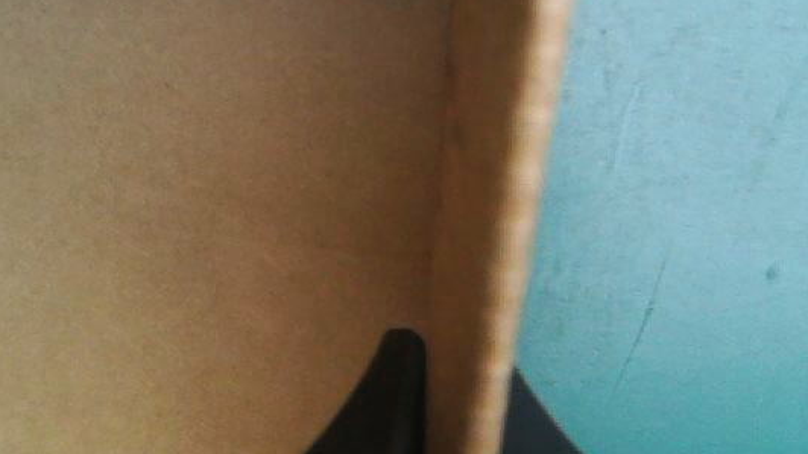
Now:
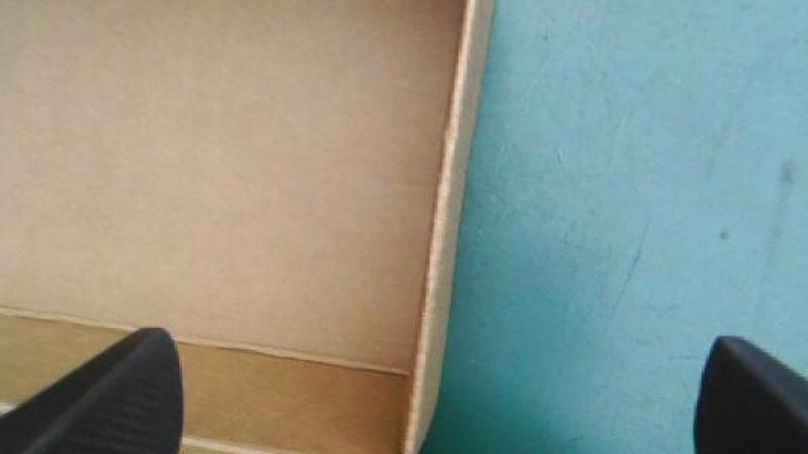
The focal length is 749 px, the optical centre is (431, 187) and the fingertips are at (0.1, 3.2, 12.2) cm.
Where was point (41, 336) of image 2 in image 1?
out of view
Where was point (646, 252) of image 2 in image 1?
[661, 303]
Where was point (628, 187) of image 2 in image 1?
[637, 208]
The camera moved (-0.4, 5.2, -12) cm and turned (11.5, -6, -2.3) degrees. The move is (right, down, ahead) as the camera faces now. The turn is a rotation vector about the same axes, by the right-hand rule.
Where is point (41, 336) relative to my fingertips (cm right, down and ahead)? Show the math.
Same point in image 1: out of view, so can't triangulate
Estimated depth ≈ 31.3 cm
Right of the camera ≈ -16.1 cm
Down from the camera ≈ 6.1 cm
From the fingertips = (right, down, depth) − fingertips = (-16.1, 6.1, 31.3) − (0.1, 3.2, 12.2) = (-16.2, 2.9, 19.1) cm
Would closing now pinch that exact spot? no
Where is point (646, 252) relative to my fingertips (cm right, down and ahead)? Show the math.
Same point in image 1: (661, 303)
Lens distortion: small
Corrected for the turn = (661, 303) rotated by (-11.5, 6, 2.3) degrees = (758, 484)
Parallax in y = 484 − 252 = 232 px
Pixels from centre = 484 − 187 = 297 px
Depth = (focal length × move down − pixels from centre × move ahead) ÷ parallax = (749 × 5.2 − 297 × (-12)) ÷ 232 = (3894.8 − (-3564)) ÷ 232 = 7458.8 ÷ 232 = 32.1 cm
Right of the camera = (x − centre x) × depth ÷ focal length = (646 − 431) × 32.1 ÷ 749 = 9.2 cm
Down from the camera = (y − centre y) × depth ÷ focal length = (252 − 187) × 32.1 ÷ 749 = 2.8 cm
From the fingertips = (right, down, depth) − fingertips = (9.2, 2.8, 32.1) − (0.1, 3.2, 12.2) = (9.1, -0.4, 19.9) cm
Would closing now pinch that exact spot? no
